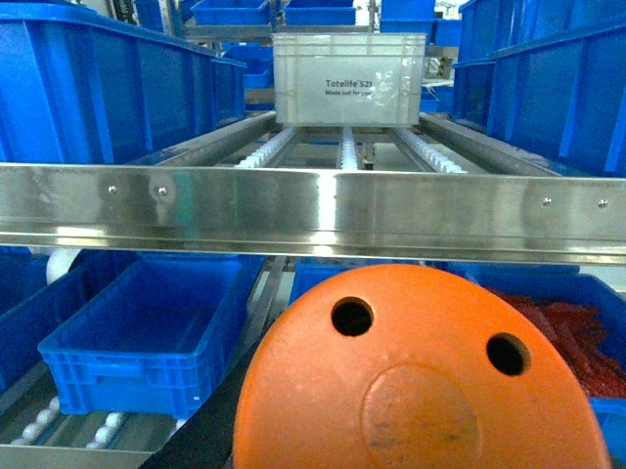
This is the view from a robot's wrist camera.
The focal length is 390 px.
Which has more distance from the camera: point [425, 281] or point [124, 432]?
Looks like point [124, 432].

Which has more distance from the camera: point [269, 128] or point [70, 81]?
Looks like point [269, 128].

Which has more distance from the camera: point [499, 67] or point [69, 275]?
Looks like point [69, 275].

